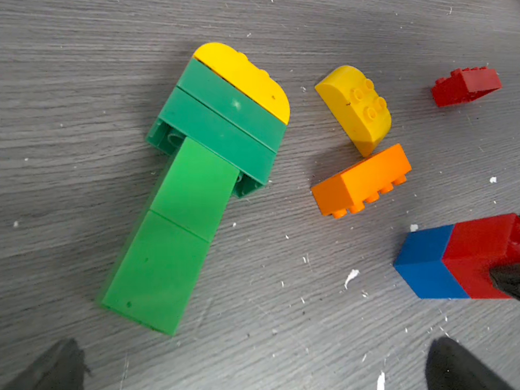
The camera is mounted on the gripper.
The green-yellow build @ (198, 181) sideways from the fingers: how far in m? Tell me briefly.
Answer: Roughly 0.023 meters left for the green-yellow build @ (198, 181).
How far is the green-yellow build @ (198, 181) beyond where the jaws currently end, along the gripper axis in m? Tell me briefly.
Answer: Looks like 0.082 meters.
